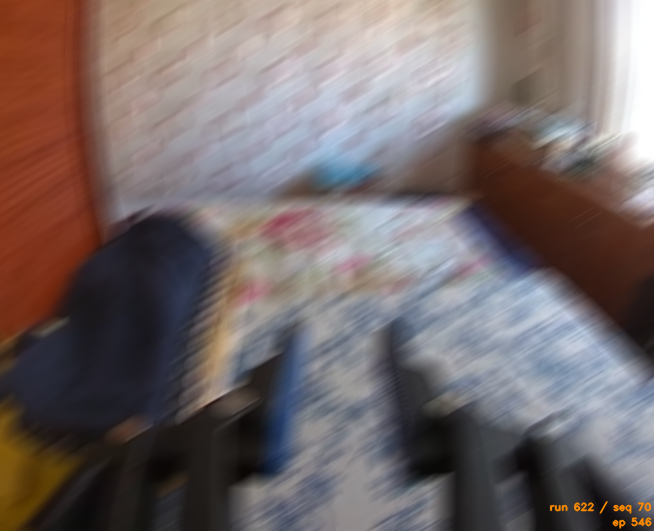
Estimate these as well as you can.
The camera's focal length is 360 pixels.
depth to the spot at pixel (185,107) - 1.76 m.
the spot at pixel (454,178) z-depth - 2.25 m.
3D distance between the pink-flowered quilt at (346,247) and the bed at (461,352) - 0.80 m.
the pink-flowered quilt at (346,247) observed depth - 1.18 m.
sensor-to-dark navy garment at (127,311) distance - 0.29 m.
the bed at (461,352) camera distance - 0.40 m.
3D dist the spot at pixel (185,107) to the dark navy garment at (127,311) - 1.86 m.
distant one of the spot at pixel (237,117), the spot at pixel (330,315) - The spot at pixel (237,117).
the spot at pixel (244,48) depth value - 1.65 m.
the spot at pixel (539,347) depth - 0.41 m.
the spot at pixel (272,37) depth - 1.65 m.
